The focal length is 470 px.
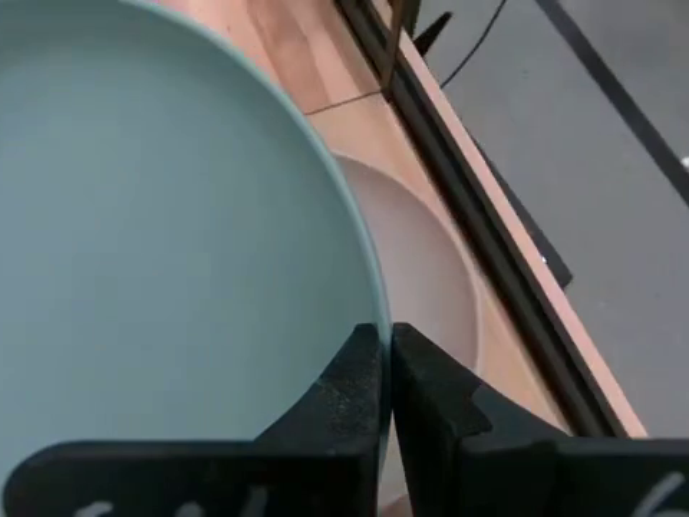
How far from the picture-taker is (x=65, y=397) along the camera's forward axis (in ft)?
0.460

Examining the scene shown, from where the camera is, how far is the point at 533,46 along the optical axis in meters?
1.519

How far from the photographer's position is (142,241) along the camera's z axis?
0.430ft

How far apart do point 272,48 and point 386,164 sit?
0.146 meters

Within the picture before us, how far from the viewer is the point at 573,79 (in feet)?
4.827

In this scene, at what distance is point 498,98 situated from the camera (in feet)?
4.708

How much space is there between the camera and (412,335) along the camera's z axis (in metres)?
0.099

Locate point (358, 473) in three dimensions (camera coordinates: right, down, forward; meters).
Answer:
(0.001, 0.017, 0.038)

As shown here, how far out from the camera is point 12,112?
4.98 inches

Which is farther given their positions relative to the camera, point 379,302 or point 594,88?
point 594,88

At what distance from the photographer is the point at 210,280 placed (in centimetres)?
12.8

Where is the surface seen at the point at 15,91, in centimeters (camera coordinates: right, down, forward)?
(-8.8, -4.5, 12.5)

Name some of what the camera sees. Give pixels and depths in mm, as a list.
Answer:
- pale grey plate [427, 287]: 252 mm

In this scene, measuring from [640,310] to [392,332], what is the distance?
4.464 ft

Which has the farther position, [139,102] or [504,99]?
[504,99]

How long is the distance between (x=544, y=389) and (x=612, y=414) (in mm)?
37

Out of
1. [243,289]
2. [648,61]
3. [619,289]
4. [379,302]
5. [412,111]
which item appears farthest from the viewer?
[648,61]

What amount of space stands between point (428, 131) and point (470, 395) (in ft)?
0.863
